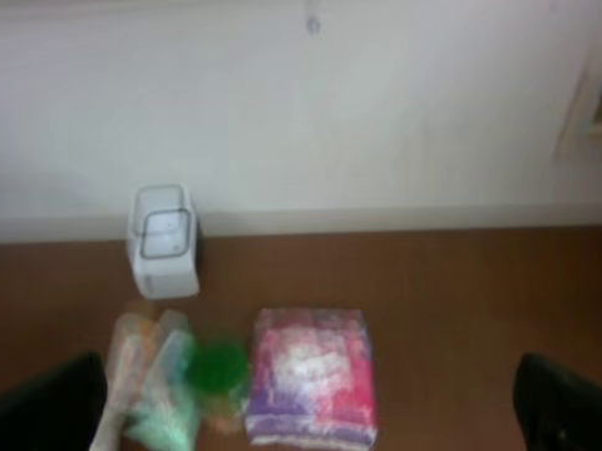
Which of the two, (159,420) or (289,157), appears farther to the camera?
(289,157)

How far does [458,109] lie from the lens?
558 mm

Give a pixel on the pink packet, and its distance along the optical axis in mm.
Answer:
(311, 377), 423 mm

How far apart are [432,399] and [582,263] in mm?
339

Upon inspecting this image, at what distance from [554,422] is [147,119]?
23.91 inches

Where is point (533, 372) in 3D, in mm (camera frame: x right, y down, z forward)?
(50, 32, 86)

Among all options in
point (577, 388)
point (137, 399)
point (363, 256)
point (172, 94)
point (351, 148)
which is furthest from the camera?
point (363, 256)

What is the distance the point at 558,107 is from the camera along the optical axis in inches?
21.57

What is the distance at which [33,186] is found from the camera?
0.67 metres

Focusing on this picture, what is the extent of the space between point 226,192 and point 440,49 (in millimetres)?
376

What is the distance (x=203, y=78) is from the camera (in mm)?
544

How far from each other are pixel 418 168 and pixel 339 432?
393 millimetres

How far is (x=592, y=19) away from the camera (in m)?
0.48

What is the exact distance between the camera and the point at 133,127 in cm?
59.6

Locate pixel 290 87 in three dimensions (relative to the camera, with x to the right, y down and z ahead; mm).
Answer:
(-14, -187, 547)

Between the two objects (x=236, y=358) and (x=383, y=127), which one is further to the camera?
(x=383, y=127)

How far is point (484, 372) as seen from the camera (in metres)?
0.49

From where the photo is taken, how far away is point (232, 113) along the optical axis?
575mm
